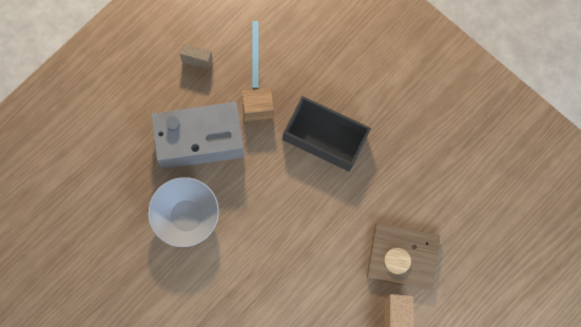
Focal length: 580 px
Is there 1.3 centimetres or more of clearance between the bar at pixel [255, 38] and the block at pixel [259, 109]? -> yes
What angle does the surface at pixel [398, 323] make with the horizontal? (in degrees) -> 11°
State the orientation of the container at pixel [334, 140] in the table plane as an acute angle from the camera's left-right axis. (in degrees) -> 26°
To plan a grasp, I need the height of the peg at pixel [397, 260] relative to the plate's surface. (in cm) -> 0.6 centimetres
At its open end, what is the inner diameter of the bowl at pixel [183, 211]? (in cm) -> 12.2 centimetres
